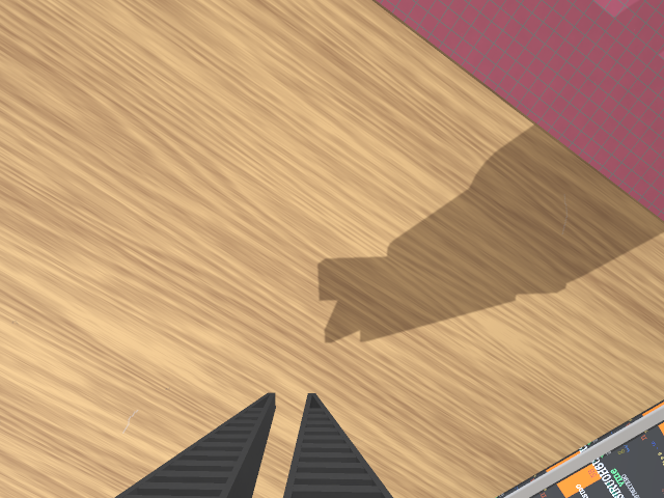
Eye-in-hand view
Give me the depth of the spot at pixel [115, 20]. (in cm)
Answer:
Approx. 14.2 cm.
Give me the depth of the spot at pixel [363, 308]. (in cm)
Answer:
Approx. 16.6 cm.
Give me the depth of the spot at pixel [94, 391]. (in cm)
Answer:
Approx. 17.1 cm.
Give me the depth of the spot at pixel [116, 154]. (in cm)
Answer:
Approx. 15.2 cm.
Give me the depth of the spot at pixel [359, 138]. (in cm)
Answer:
Approx. 15.2 cm.
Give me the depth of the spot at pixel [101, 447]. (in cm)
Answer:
Approx. 17.7 cm.
